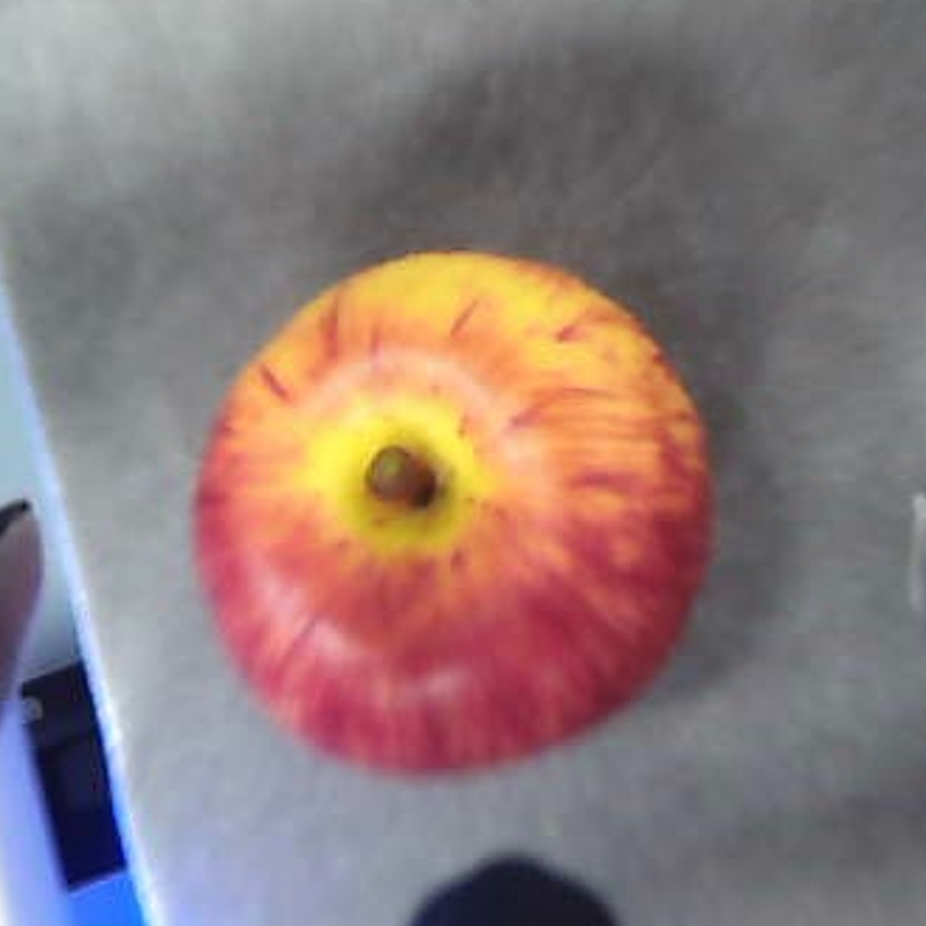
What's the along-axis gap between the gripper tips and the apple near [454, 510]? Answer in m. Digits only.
0.02
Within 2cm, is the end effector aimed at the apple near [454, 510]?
yes
